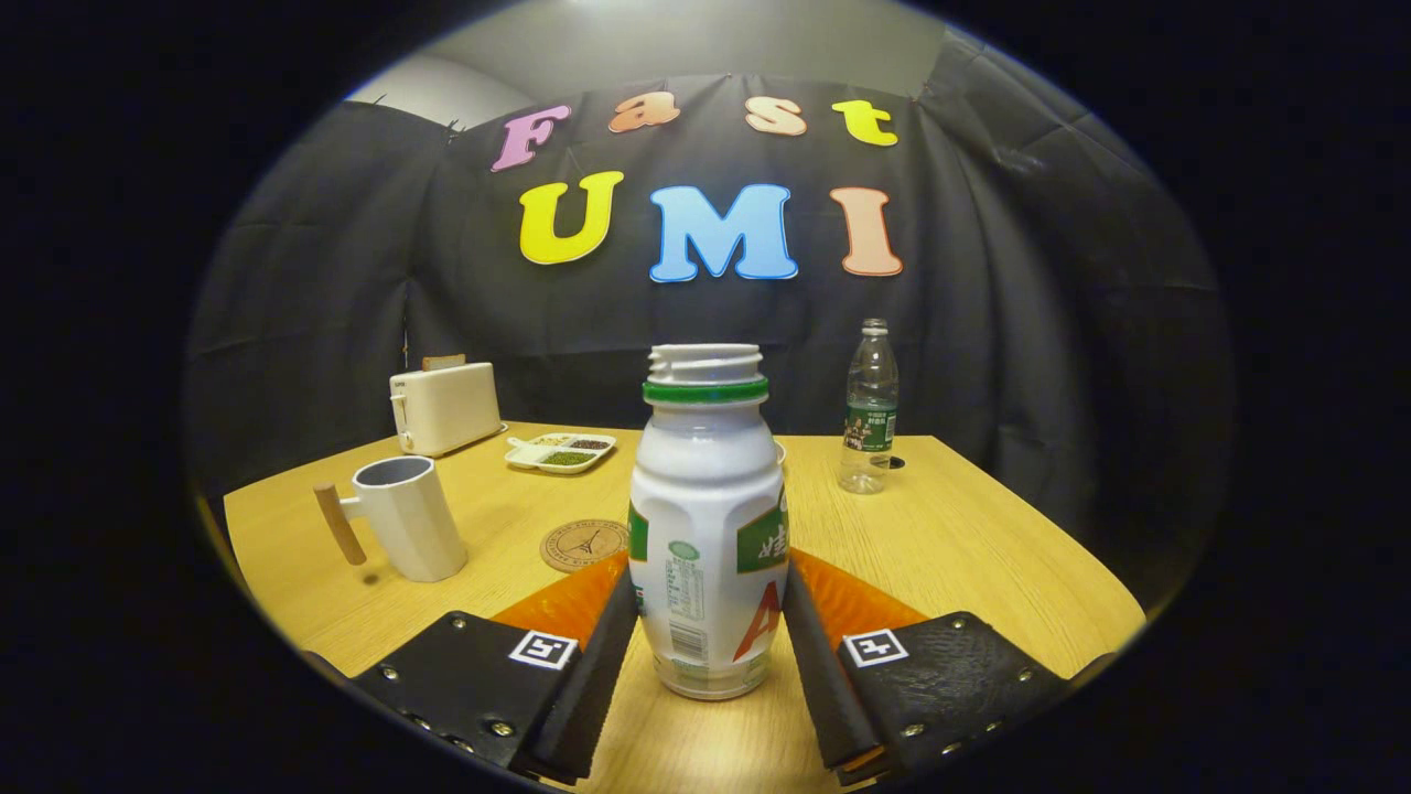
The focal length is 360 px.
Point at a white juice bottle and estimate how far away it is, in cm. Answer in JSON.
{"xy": [706, 518], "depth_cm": 9.7}
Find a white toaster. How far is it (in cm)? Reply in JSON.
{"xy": [447, 406], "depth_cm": 55.1}
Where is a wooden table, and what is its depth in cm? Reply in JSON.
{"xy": [970, 551], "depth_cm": 24.0}
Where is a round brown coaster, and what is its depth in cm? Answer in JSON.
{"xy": [583, 545], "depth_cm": 26.7}
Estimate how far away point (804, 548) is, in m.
0.290
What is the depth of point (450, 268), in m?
0.910
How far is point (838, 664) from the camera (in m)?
0.063
